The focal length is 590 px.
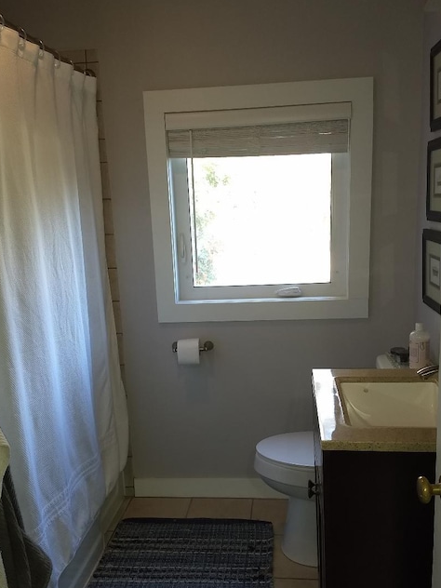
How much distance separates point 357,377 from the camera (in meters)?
1.99

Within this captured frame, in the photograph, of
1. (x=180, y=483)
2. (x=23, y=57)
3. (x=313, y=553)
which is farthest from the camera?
(x=180, y=483)

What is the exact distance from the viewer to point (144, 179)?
270 cm

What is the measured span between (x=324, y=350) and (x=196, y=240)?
2.59ft

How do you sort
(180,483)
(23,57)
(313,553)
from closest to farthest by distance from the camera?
(23,57) < (313,553) < (180,483)

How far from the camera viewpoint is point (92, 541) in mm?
2423

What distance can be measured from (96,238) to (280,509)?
1538 mm

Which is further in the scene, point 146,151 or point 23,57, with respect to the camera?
point 146,151

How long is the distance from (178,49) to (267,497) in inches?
83.6

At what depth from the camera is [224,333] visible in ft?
9.07

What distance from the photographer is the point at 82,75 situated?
2467 millimetres

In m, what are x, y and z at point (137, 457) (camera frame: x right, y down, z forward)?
(-0.42, 0.83, 2.92)

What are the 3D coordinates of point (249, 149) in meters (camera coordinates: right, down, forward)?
(0.13, -0.63, 2.62)

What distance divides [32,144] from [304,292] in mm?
1353

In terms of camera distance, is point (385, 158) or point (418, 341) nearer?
point (418, 341)

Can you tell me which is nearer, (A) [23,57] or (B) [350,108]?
(A) [23,57]

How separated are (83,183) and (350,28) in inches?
50.1

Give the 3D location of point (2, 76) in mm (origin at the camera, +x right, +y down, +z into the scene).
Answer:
(-651, -646, 1801)

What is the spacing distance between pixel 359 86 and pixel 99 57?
113cm

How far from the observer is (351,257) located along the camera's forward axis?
2.61 meters

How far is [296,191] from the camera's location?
2.70 meters

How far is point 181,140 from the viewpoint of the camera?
264 centimetres

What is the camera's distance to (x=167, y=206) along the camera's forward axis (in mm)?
2683
